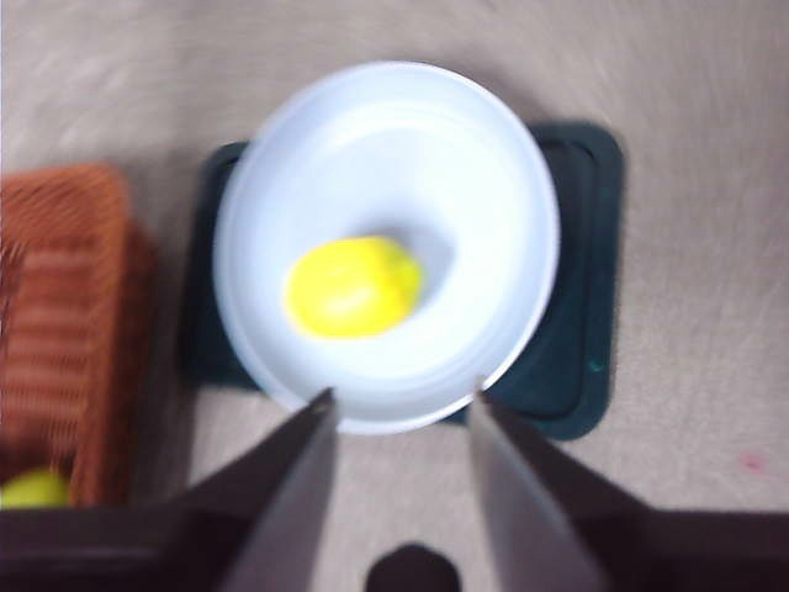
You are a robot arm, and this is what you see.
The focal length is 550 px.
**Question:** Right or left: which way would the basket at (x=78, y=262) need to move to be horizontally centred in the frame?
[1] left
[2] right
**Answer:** 2

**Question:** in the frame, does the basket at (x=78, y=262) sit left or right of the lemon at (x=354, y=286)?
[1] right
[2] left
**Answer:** 2

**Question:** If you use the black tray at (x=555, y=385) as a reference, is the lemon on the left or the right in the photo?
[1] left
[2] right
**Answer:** 1

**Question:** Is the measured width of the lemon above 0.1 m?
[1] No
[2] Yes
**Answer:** 1

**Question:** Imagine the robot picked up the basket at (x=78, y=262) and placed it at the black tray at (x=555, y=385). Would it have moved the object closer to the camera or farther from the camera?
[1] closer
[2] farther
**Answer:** 1

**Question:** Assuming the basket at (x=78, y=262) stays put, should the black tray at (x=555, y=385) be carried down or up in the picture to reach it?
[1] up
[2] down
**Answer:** 1

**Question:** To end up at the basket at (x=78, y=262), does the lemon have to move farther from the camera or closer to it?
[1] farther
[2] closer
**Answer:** 1

